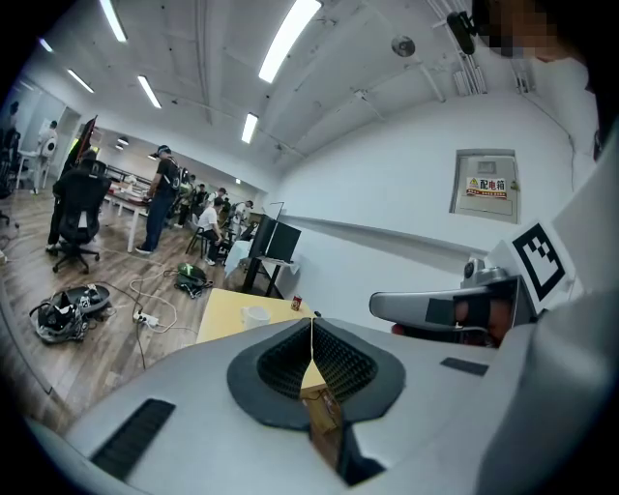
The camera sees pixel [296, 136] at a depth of 3.0 metres.
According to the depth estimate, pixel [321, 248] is 2.0 metres from the camera.
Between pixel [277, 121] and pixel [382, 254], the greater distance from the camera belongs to pixel [277, 121].
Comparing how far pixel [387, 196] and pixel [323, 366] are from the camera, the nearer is pixel [323, 366].
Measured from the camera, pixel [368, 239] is 1.4 metres away.
